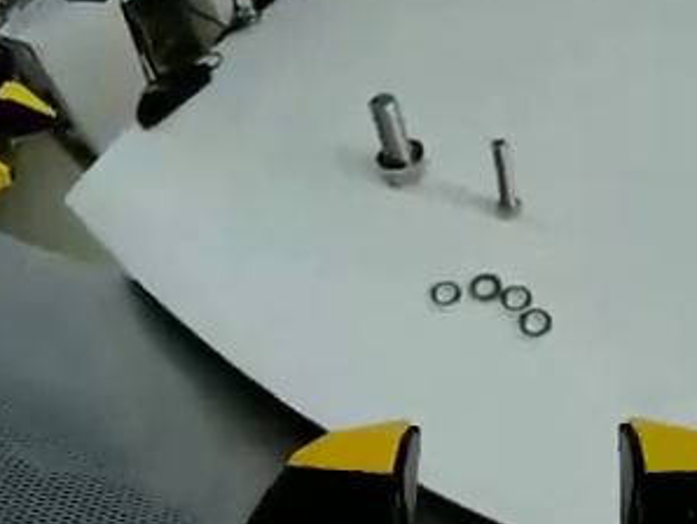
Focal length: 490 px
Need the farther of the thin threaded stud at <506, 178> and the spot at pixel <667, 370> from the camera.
the thin threaded stud at <506, 178>
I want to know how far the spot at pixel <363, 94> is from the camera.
45.0cm
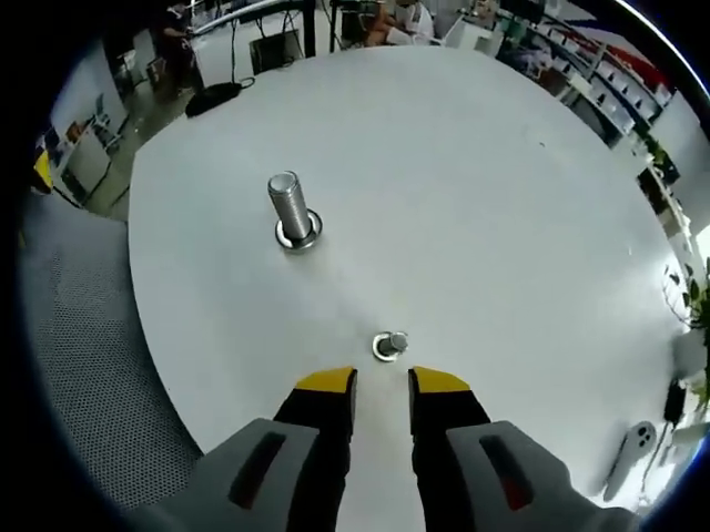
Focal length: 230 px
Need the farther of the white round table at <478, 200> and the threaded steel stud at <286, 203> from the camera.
the white round table
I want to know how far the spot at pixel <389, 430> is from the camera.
13.4cm
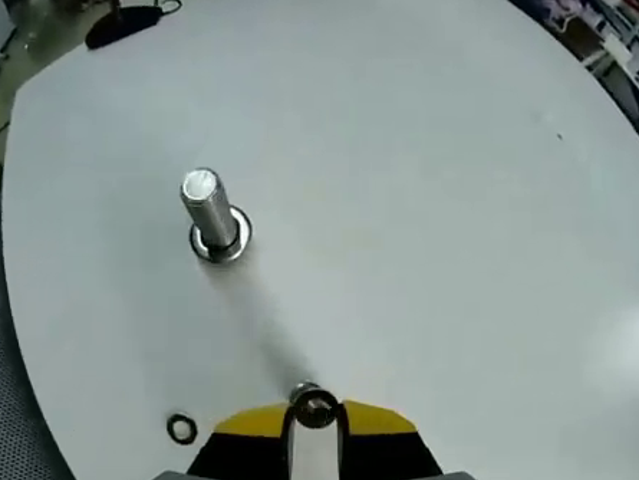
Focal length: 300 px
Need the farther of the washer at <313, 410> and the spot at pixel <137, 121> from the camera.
the spot at pixel <137, 121>
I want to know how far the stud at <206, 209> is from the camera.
12.6cm
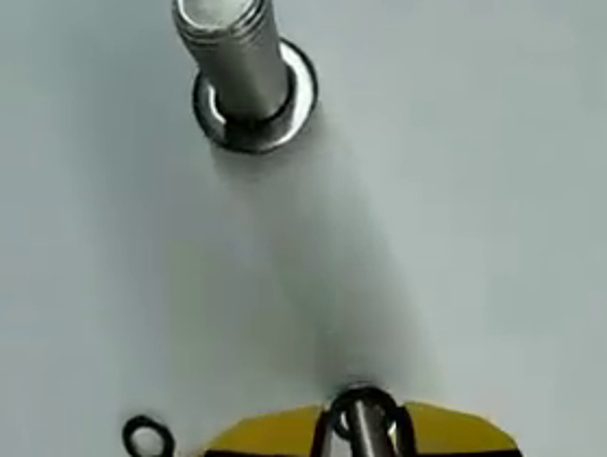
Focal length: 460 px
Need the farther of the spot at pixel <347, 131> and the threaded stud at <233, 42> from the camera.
the spot at pixel <347, 131>
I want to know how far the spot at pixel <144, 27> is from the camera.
15.0cm
